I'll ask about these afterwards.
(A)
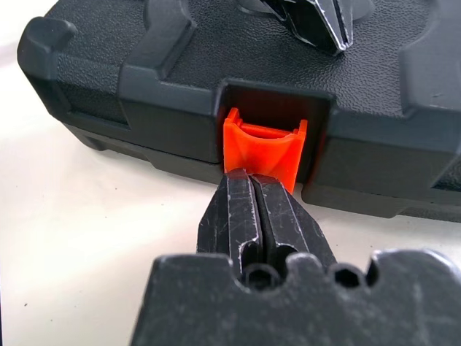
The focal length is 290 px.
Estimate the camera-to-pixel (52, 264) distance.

Approximately 131 millimeters

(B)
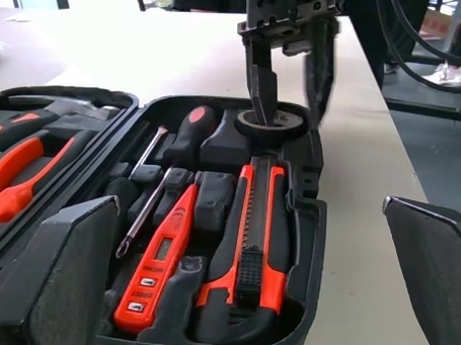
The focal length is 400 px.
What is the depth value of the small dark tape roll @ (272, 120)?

Approximately 312 millimeters

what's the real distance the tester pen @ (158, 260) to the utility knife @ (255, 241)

Approximately 50 millimeters

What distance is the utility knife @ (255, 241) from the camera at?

Approximately 204 millimeters

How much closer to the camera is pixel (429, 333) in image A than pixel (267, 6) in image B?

240 millimeters

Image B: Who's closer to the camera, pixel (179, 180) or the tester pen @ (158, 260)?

The tester pen @ (158, 260)

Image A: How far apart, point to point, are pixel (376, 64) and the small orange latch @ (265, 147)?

Approximately 46 millimeters

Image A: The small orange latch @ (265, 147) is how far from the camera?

Approximately 88 millimeters

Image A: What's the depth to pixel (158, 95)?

Approximately 97 millimeters

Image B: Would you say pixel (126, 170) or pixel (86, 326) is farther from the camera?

Pixel (126, 170)

